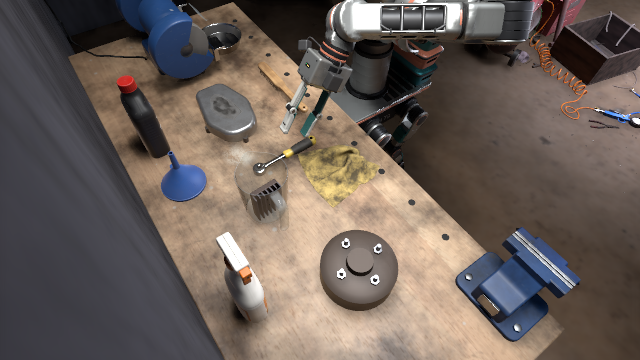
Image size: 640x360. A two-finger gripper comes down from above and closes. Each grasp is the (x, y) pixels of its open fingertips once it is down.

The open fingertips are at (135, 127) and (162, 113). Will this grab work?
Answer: No

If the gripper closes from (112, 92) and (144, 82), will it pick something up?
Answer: Yes

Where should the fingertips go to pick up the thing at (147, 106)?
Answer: [[115, 94], [144, 86]]

